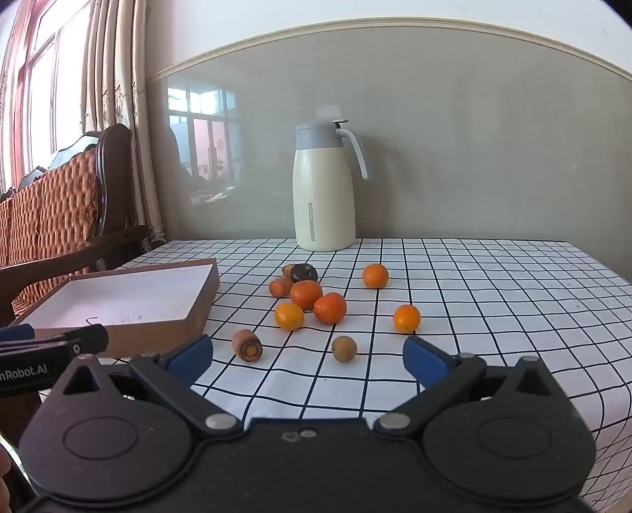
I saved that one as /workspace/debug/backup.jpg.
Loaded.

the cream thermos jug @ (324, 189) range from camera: 0.571 meters
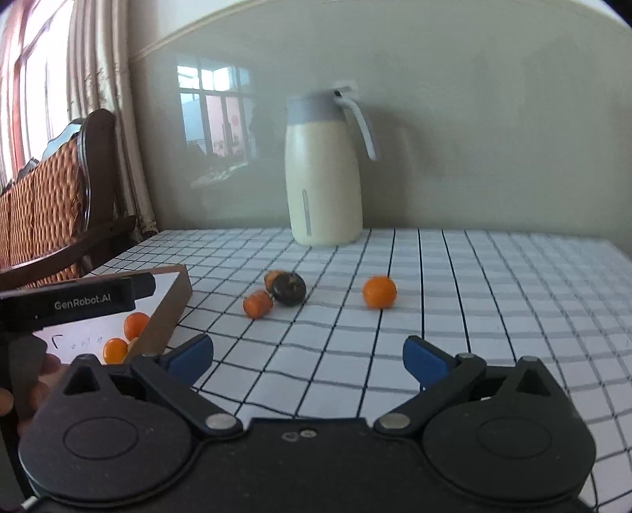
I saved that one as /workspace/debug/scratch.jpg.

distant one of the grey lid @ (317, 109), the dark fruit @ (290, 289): the grey lid
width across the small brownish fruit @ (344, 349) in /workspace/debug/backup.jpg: 0.025 meters
